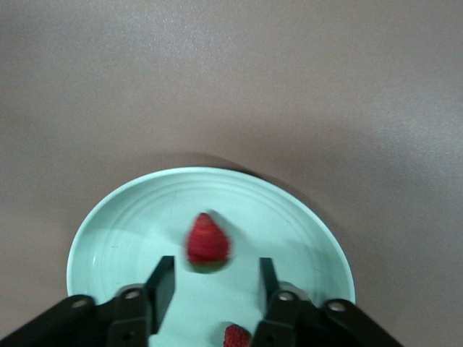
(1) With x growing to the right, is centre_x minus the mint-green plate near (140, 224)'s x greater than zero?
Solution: yes
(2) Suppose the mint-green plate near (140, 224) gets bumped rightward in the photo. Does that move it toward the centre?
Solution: yes
